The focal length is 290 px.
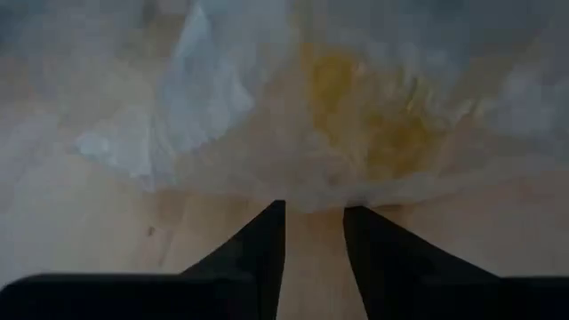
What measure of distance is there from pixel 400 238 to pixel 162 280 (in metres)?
0.059

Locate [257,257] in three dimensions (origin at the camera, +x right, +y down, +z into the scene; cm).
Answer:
(-0.7, 2.1, 6.3)

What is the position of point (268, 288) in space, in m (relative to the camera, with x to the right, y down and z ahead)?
(-0.004, 0.031, 0.070)

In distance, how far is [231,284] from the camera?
0.041m

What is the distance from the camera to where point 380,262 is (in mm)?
74

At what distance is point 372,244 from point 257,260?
0.034 metres

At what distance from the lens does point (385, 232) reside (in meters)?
0.077

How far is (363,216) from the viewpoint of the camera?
8.9cm

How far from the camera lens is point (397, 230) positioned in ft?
0.254

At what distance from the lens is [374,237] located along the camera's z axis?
0.077m

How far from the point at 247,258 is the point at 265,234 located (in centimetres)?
1.3

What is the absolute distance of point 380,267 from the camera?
0.074 m

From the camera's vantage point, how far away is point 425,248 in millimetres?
68

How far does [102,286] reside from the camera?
0.112ft

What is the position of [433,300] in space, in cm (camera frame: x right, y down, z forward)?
(2.7, 2.5, 5.2)
